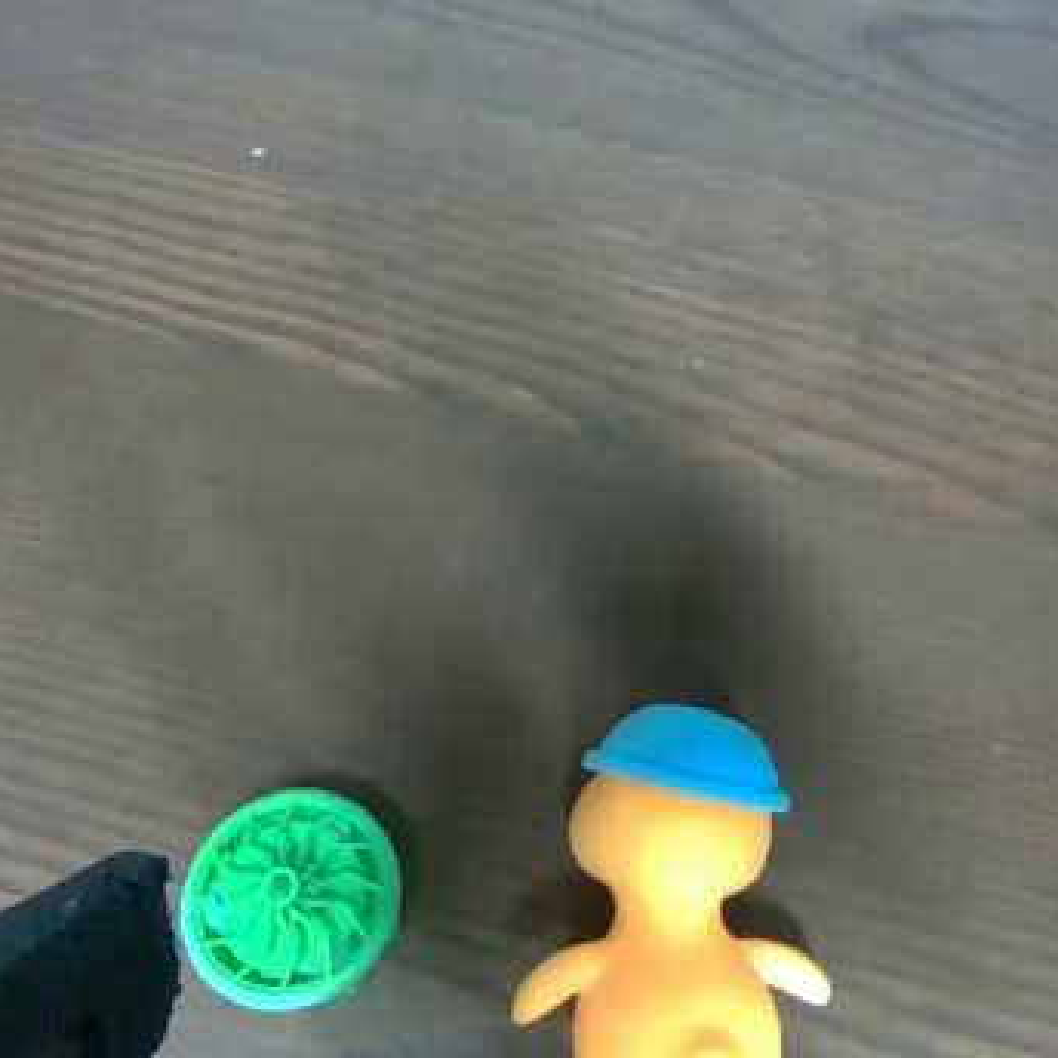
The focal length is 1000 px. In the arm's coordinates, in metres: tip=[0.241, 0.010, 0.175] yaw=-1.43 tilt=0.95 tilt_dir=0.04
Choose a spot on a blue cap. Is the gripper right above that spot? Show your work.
Blue cap: at (675, 748)
Going straight down, the gripper lands at: (538, 1011)
Error right in the image ≈ 0.030 m
Error up in the image ≈ 0.059 m
Image right, in the arm's axes = (cos(yaw), sin(yaw)) = (cos(-1.43), sin(-1.43)) = (0.140, -0.990)
Image up, in the arm's axes = (-sin(yaw), cos(yaw)) = (0.990, 0.140)
Move = error right · image right + error up · image up = 0.030 · (0.140, -0.990) + 0.059 · (0.990, 0.140) = (0.063, -0.021) m
New position = tip + move = (0.241, 0.010) + (0.063, -0.021) = (0.304, -0.011) m
Length of the move = √(0.063² + (-0.021)²) = 0.066 m
Lined up (within 0.02 m)? 0.066 ≥ 0.02, so no
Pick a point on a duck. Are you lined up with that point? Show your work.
Duck: at (668, 982)
Going straight down, the gripper lands at: (538, 1011)
Error right in the image ≈ 0.029 m
Error up in the image ≈ 0.005 m
Image right, in the arm's axes = (cos(yaw), sin(yaw)) = (cos(-1.43), sin(-1.43)) = (0.140, -0.990)
Image up, in the arm's axes = (-sin(yaw), cos(yaw)) = (0.990, 0.140)
Move = error right · image right + error up · image up = 0.029 · (0.140, -0.990) + 0.005 · (0.990, 0.140) = (0.009, -0.028) m
New position = tip + move = (0.241, 0.010) + (0.009, -0.028) = (0.250, -0.018) m
Length of the move = √(0.009² + (-0.028)²) = 0.029 m
Lined up (within 0.02 m)? 0.029 ≥ 0.02, so no
